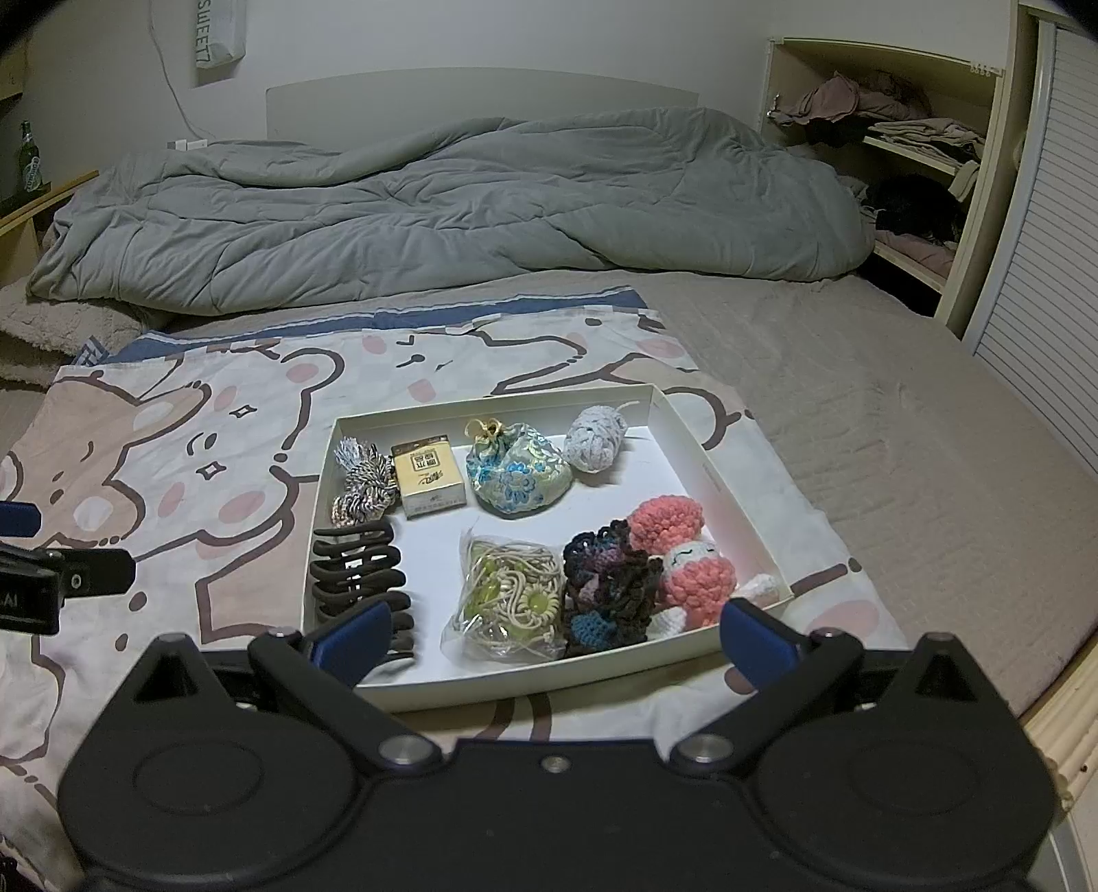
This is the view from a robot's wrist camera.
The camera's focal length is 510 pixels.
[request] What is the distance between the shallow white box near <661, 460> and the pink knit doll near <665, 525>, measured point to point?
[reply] Approx. 13.3 cm
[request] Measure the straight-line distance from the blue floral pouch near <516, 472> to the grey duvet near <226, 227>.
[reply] Approx. 79.3 cm
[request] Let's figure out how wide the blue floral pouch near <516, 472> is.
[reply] Approx. 8.9 cm
